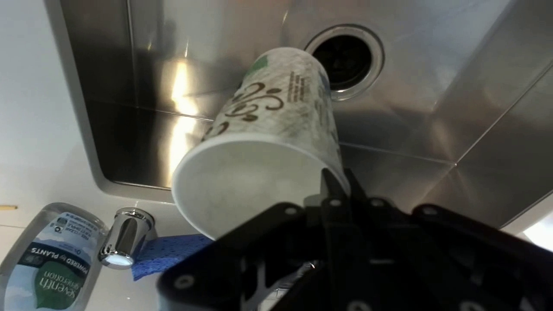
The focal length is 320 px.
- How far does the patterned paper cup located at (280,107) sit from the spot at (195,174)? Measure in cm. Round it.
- roughly 6 cm
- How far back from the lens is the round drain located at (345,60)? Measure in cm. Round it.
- roughly 46 cm
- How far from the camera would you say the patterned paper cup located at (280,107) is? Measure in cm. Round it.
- roughly 15 cm
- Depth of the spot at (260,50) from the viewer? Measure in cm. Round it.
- roughly 43 cm
